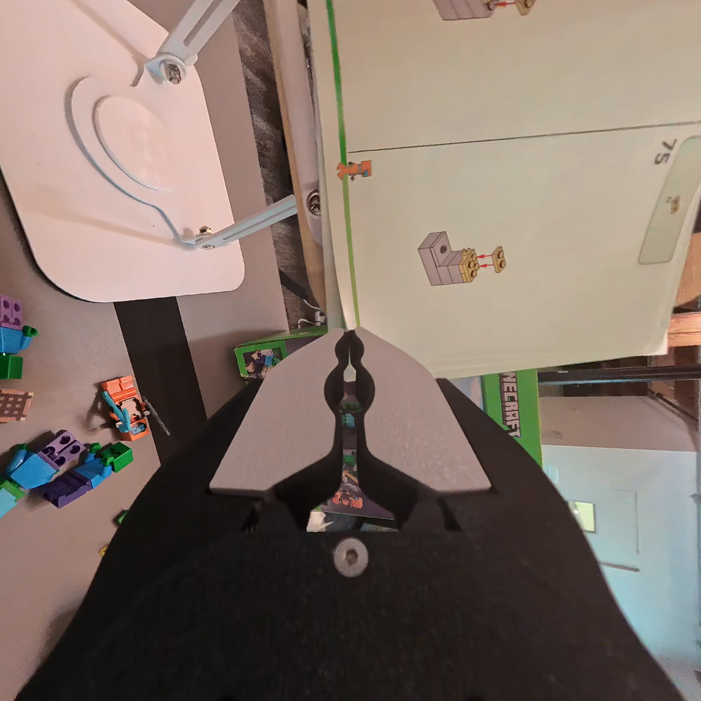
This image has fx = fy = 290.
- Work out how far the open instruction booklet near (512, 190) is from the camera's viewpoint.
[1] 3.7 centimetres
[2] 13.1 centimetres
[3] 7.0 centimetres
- [2] 13.1 centimetres
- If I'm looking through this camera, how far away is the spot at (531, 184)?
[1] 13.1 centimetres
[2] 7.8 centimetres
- [1] 13.1 centimetres
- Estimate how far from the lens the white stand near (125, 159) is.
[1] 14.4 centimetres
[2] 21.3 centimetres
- [2] 21.3 centimetres
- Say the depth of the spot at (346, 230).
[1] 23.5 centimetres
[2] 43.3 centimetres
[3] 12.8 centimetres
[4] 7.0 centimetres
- [3] 12.8 centimetres
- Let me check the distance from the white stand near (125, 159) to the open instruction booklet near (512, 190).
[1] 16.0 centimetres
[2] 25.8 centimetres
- [2] 25.8 centimetres
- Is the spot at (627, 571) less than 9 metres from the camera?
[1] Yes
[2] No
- [1] Yes
